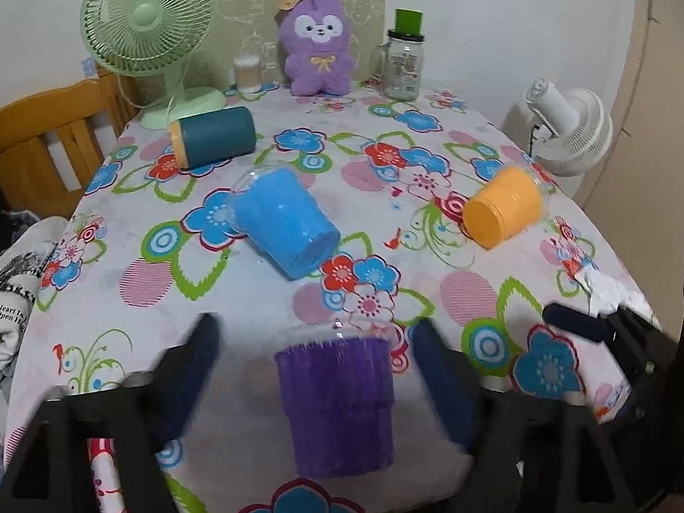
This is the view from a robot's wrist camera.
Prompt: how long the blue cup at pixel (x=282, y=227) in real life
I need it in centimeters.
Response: 9.9 cm

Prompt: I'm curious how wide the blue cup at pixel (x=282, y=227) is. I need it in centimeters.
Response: 6.2 cm

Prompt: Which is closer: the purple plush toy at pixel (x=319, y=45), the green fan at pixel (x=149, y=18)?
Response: the green fan

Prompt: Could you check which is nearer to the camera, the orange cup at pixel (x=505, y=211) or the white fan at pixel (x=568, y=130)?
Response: the orange cup

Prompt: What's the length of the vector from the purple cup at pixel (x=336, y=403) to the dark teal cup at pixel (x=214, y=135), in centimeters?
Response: 33.8 cm

